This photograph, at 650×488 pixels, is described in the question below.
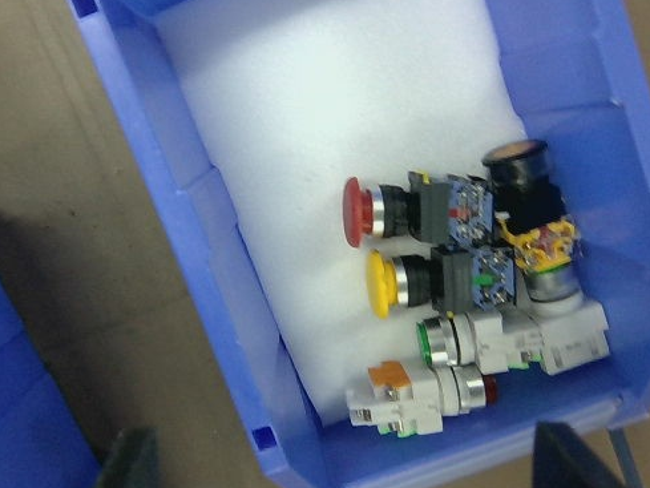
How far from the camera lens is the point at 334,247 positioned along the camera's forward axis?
13.87 inches

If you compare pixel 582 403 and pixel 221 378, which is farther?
pixel 221 378

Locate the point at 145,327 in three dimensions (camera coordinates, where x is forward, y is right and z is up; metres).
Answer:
(0.374, -0.110, -0.051)

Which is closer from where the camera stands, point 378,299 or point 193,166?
point 193,166

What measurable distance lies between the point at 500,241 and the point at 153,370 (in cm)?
22.0

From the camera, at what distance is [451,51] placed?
13.20 inches

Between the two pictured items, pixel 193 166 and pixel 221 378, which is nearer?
pixel 193 166

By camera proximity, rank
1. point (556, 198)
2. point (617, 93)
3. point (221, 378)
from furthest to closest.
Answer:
point (221, 378)
point (556, 198)
point (617, 93)

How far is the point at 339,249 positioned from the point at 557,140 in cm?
12.8

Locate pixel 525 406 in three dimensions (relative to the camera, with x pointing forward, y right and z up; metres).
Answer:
(0.339, 0.107, -0.087)

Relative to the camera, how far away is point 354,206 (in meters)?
0.327

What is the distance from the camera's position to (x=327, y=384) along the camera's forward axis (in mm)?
369

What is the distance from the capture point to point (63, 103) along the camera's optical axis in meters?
0.345

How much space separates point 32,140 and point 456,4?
25.1 cm

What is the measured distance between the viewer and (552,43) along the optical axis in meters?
0.281

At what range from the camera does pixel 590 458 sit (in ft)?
0.426

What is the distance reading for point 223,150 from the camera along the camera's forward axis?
0.338 meters

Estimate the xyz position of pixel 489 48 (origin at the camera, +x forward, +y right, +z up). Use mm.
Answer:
(336, 90, 107)

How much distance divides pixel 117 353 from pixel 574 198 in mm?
276

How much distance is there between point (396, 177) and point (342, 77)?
0.207 feet

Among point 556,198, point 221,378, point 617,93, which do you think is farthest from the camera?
point 221,378

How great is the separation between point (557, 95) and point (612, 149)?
0.136 ft

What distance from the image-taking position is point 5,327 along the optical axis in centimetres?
33.5
